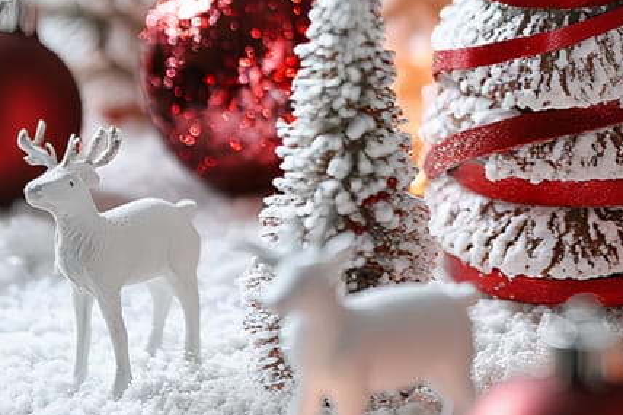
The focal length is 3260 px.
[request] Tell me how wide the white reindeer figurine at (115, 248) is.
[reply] 3.8 cm.
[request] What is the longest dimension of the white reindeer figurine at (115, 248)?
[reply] 7.2 cm.
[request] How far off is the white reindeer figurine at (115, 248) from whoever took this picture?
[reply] 83.0 cm.
